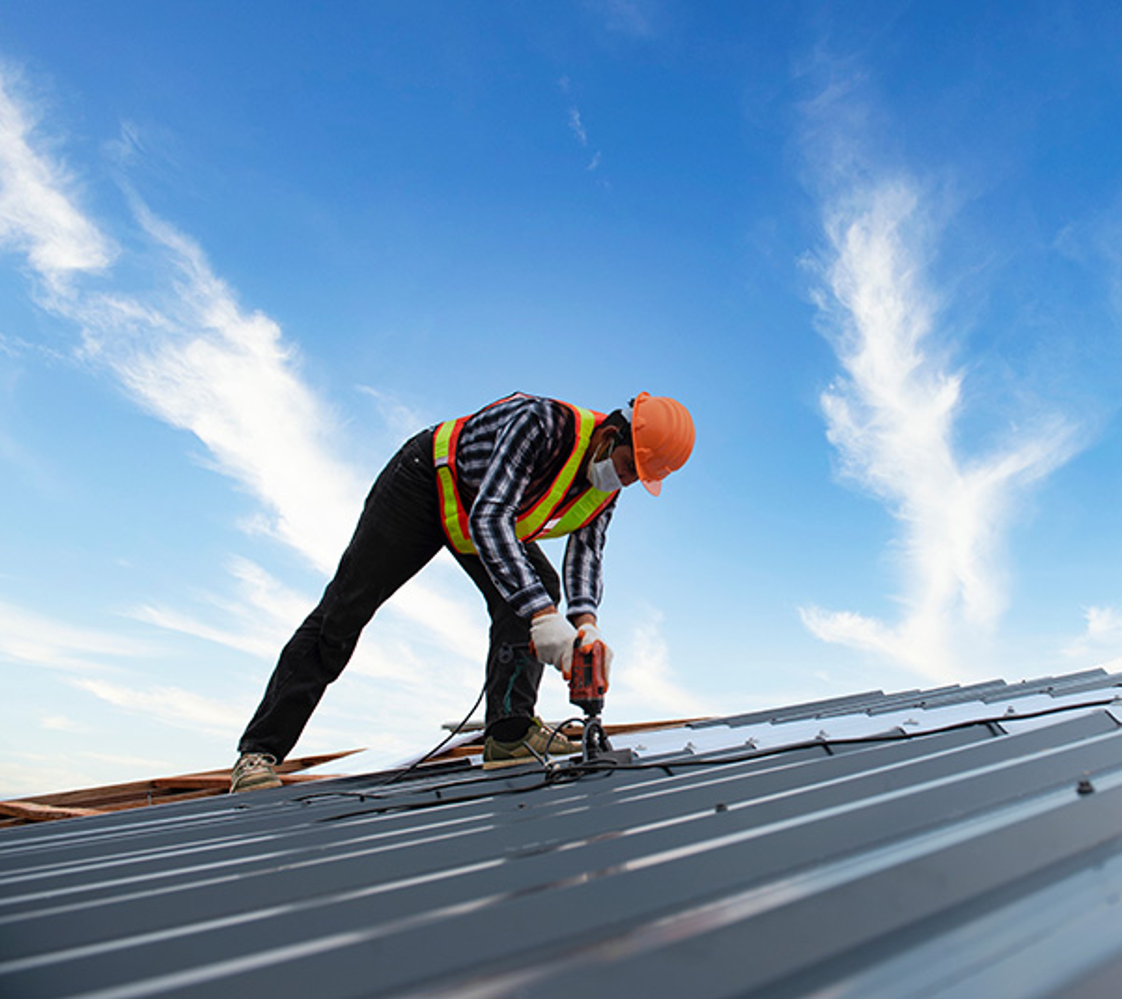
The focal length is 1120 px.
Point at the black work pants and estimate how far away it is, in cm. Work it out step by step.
Location: (372, 583)
Edges: (238, 747), (536, 546)
Apparent size = sqrt((536 - 238)^2 + (747 - 546)^2) = 359 px
Real size ≈ 101.3 cm
Depth = focal length * real size / apparent size = 1120 * 101.3 / 359 = 316.0 cm
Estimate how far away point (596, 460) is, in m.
2.968
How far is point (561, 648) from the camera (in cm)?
253.9
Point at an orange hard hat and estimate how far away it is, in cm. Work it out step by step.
Location: (659, 437)
Edges: (656, 495), (661, 396)
Apparent size = sqrt((661 - 656)^2 + (495 - 396)^2) = 99 px
Real size ≈ 25.8 cm
Depth = focal length * real size / apparent size = 1120 * 25.8 / 99 = 291.9 cm
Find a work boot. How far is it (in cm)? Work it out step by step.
Location: (529, 747)
Edges: (484, 757), (579, 744)
Apparent size = sqrt((579 - 484)^2 + (757 - 744)^2) = 96 px
Real size ≈ 25.5 cm
Depth = focal length * real size / apparent size = 1120 * 25.5 / 96 = 297.5 cm
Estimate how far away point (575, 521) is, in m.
3.094
